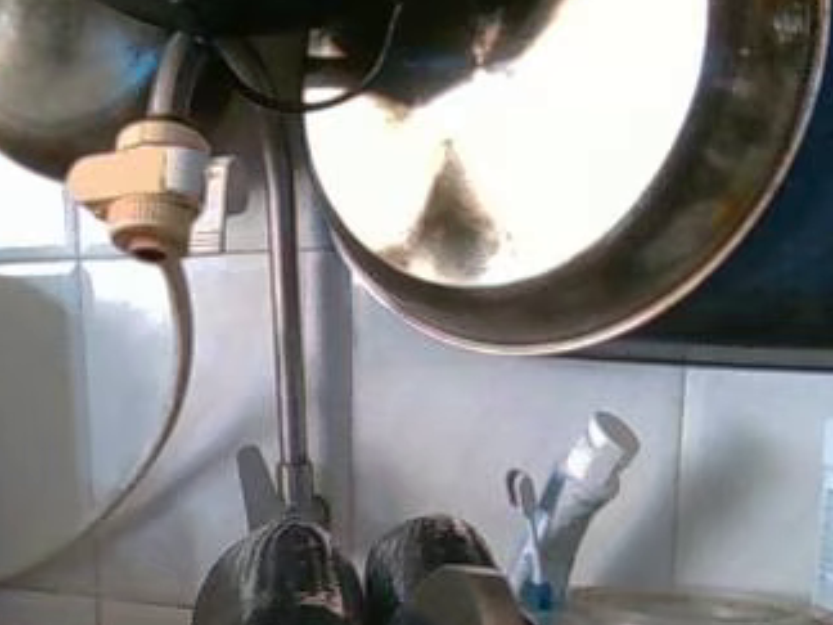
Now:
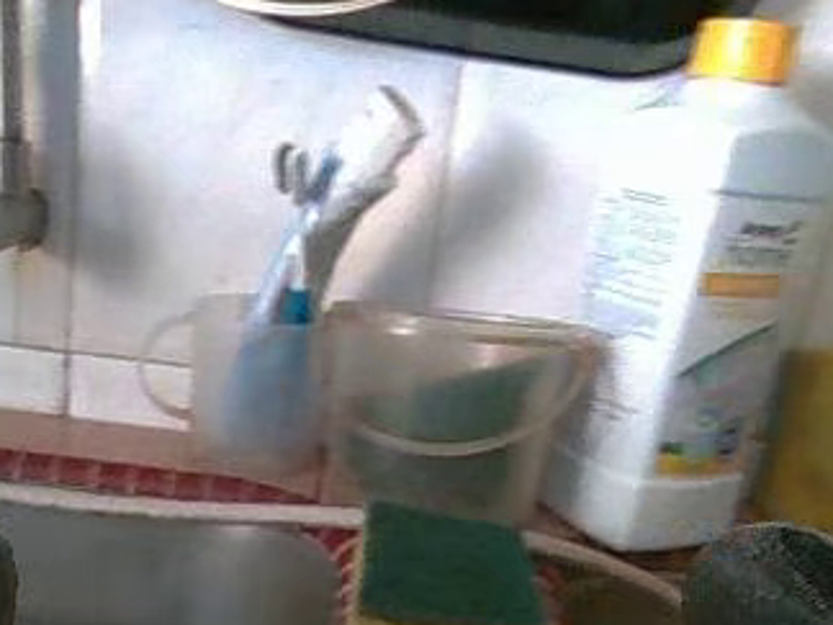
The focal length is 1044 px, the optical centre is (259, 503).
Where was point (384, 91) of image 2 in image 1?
[599, 417]
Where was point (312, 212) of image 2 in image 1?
[542, 520]
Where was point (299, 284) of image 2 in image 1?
[538, 578]
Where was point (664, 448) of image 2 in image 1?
out of view
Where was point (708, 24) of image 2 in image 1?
out of view
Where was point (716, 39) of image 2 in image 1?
out of view
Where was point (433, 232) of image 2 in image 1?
[672, 516]
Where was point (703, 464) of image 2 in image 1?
out of view
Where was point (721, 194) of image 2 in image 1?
out of view
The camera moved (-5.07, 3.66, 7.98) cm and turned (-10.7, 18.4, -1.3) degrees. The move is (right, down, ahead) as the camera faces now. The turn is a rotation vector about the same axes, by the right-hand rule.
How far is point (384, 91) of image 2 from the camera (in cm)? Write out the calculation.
Same point in image 1: (599, 417)
Lens distortion: small
Without the rotation = (599, 417) rotated by (10.7, -18.4, 1.3) degrees = (261, 227)
Shift in y = 227 - 91 = 136 px
Pixels from centre = 227 - 503 = -276 px
Depth = (focal length · move down - pixels from centre · move ahead) / shift = (1044 · 3.66 - (-276) · 7.98) / 136 = (3821.04 - (-2202.48)) / 136 = 6023.52 / 136 = 44.3 cm
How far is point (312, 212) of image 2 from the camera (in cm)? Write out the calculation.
Same point in image 1: (542, 520)
Lens distortion: small
Without the rotation = (542, 520) rotated by (10.7, -18.4, 1.3) degrees = (202, 327)
Shift in y = 327 - 212 = 115 px
Pixels from centre = 327 - 503 = -176 px
Depth = (focal length · move down - pixels from centre · move ahead) / shift = (1044 · 3.66 - (-176) · 7.98) / 115 = (3821.04 - (-1404.48)) / 115 = 5225.52 / 115 = 45.4 cm
